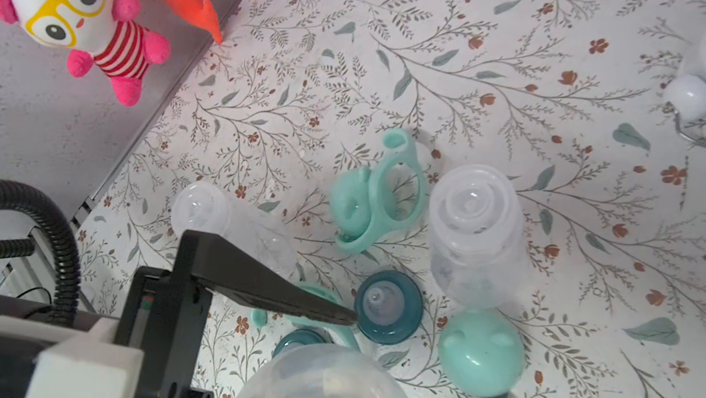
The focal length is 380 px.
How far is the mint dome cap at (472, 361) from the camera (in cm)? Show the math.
Physical size ≈ 6.3 cm
Edge pixels: (453, 384), (508, 321)
Size in the image = sqrt((508 - 453)^2 + (384 - 321)^2) = 84 px
Distance = focal length * physical size / size in the image = 380 * 6.3 / 84 = 28.5 cm
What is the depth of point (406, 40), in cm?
47.6
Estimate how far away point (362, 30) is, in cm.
50.9
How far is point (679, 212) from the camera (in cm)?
31.4
